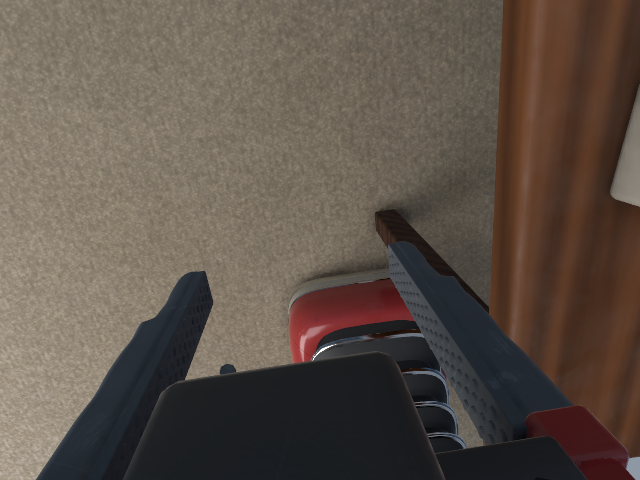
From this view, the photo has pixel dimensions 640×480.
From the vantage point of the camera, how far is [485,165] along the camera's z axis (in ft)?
3.59

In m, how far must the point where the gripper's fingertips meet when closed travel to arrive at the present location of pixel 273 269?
1.01

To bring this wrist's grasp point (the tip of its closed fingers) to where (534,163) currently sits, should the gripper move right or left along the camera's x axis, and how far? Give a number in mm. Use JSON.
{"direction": "right", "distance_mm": 179}

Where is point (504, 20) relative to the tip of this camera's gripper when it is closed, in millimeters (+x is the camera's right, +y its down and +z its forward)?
(154, -187, 124)

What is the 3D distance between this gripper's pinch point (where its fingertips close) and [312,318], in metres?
0.85

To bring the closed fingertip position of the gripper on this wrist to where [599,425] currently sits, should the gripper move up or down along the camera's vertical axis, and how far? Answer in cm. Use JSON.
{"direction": "down", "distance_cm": 1.9}

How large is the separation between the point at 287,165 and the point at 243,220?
0.685ft

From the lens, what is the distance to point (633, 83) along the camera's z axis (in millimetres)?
277

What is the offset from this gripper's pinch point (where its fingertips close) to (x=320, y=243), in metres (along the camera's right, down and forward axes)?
(0.011, -0.004, 0.975)

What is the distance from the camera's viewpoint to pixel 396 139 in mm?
1049

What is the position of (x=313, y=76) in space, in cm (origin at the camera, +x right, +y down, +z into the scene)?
(-1.7, -42.9, 97.5)

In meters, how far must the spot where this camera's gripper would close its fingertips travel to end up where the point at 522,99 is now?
0.23

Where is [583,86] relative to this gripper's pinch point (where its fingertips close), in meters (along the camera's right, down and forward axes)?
(0.204, -0.129, 0.108)

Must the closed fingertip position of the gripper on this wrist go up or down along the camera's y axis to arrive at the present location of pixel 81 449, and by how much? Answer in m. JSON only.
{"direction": "down", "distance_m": 0.030}

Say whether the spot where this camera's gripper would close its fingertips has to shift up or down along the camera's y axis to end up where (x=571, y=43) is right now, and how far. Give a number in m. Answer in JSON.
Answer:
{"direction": "up", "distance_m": 0.155}

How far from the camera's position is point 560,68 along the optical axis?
0.27 meters

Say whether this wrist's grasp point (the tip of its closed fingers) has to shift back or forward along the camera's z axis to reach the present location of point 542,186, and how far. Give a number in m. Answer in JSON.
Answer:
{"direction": "forward", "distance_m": 0.133}

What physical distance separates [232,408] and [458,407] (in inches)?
63.34

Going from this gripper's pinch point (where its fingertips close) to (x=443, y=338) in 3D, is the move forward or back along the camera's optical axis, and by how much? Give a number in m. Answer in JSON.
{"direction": "back", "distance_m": 0.061}

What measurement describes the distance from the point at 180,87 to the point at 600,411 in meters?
1.04
